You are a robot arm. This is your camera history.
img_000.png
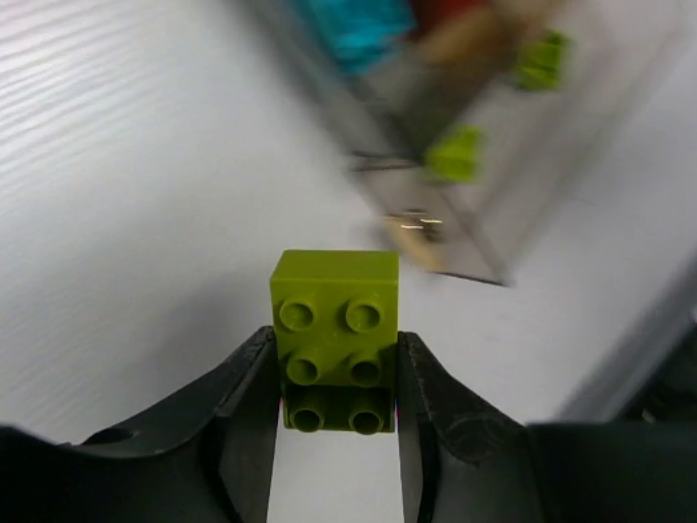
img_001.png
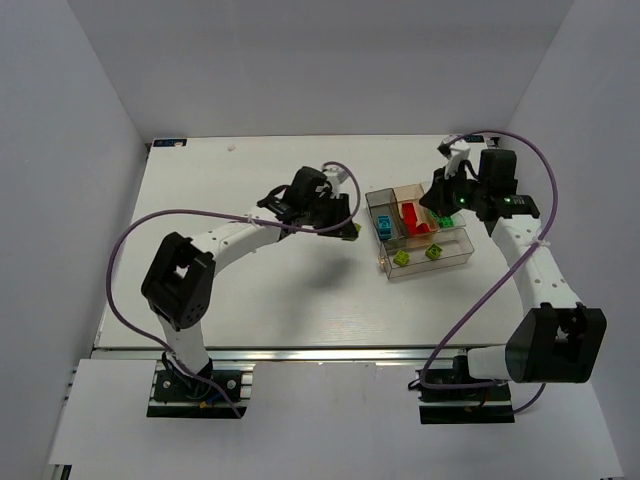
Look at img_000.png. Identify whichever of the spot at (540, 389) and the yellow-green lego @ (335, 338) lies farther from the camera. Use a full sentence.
Comparing the yellow-green lego @ (335, 338) and the spot at (540, 389), the more distant object is the spot at (540, 389).

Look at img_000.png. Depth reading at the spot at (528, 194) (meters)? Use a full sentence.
From where the picture was taken, the spot at (528, 194) is about 0.353 metres away.

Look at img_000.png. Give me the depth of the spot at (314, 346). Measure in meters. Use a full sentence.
The spot at (314, 346) sits 0.133 metres from the camera.

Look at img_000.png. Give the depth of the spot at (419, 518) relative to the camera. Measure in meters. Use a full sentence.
Relative to the camera, the spot at (419, 518) sits at a depth of 0.085 metres.

